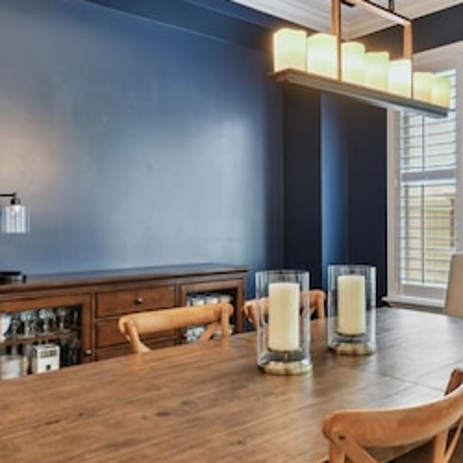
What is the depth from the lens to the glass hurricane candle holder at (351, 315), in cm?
190.3
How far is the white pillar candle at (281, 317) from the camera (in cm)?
163.4
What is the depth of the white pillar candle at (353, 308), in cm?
189.9
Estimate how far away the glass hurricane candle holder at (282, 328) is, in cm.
164.0
